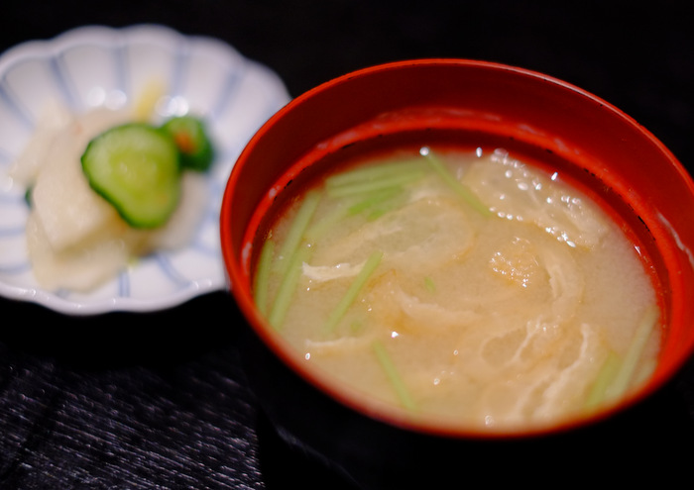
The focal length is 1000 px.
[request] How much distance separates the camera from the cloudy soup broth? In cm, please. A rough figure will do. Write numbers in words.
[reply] Twenty-one centimetres
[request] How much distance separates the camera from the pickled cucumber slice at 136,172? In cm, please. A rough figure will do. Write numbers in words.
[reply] Twenty-nine centimetres
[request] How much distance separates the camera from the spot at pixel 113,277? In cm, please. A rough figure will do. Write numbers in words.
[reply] Twenty-eight centimetres
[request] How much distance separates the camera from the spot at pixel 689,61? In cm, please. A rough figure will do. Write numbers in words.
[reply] Thirty-one centimetres
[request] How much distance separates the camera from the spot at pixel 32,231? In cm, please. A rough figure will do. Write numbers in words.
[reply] Twenty-nine centimetres
